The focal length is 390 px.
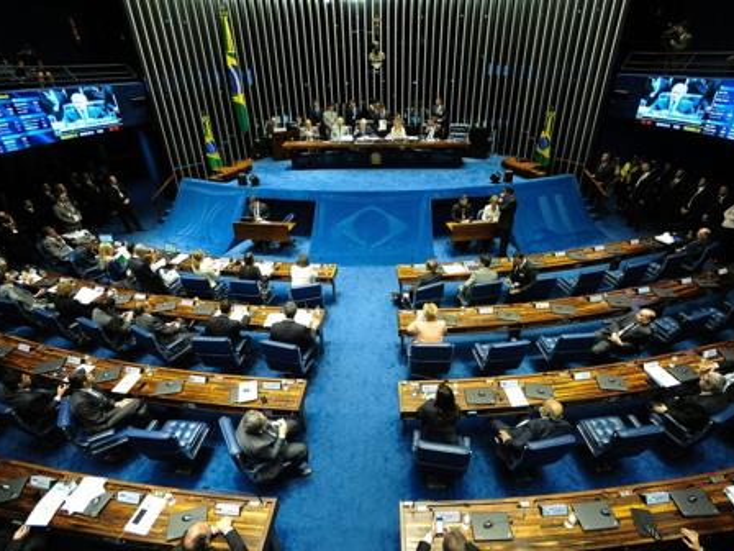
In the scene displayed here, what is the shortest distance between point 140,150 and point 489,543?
17455 mm

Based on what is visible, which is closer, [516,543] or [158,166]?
[516,543]

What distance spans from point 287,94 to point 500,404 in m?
14.7

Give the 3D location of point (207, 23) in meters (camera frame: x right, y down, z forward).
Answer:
(-5.12, -8.09, 12.68)

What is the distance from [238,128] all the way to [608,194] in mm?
12779

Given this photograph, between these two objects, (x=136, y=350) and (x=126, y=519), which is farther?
(x=136, y=350)

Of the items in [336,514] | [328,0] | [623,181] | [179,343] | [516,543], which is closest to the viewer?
[516,543]

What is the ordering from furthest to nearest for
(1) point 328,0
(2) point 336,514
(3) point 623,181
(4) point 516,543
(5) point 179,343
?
(1) point 328,0
(3) point 623,181
(5) point 179,343
(2) point 336,514
(4) point 516,543

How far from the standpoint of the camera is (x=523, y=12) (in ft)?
41.1

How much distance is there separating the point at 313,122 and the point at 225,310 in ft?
38.0

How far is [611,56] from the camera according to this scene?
10.6 metres

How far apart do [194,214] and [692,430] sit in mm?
11625

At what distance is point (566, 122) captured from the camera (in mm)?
12291

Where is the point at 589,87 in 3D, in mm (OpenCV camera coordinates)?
(6628, -5582, 11378)

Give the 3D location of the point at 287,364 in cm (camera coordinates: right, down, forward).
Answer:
(-116, 132, 577)

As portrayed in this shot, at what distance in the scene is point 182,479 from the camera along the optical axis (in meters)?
4.93

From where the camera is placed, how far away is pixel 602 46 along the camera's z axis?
1080cm

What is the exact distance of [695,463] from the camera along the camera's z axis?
15.7ft

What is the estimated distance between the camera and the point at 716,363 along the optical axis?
4983 millimetres

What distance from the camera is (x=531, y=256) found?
8.39 metres

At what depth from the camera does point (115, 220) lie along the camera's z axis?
1256 cm

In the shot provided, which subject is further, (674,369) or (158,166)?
(158,166)

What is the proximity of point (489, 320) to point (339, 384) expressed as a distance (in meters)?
2.62
